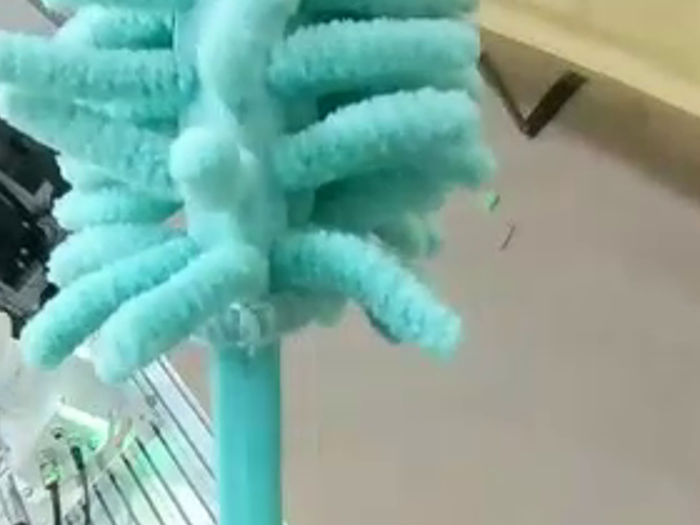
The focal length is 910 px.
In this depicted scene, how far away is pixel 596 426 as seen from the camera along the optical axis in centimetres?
66.5

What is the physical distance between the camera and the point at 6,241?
2601 mm

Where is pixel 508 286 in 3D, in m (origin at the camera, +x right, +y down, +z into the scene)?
(0.139, 0.019, 0.779)

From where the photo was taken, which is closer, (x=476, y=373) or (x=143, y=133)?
(x=143, y=133)

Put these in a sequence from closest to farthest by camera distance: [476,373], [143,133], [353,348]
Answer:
[143,133]
[476,373]
[353,348]

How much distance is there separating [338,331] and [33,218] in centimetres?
194.4

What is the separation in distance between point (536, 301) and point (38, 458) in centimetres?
71.0

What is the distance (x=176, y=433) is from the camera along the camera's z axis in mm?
1094

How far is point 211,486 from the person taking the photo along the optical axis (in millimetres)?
1020

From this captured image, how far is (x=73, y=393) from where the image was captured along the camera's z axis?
1.130m

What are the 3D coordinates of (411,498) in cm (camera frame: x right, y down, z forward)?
(5.3, 19.2, 72.0)

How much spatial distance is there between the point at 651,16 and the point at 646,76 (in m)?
0.058

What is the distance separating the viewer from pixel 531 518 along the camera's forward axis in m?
0.654

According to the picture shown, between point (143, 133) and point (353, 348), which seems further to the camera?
point (353, 348)

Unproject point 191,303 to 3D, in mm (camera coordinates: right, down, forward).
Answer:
(-18, 5, 103)

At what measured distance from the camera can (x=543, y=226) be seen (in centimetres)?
79.1

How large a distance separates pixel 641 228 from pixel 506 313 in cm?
13.7

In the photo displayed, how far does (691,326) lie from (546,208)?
18.7cm

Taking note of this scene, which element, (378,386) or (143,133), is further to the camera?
(378,386)

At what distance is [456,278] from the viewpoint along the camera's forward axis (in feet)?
2.667

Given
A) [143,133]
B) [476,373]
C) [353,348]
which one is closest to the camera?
[143,133]

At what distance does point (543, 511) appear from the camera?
651 millimetres

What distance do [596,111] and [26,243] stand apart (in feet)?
7.095
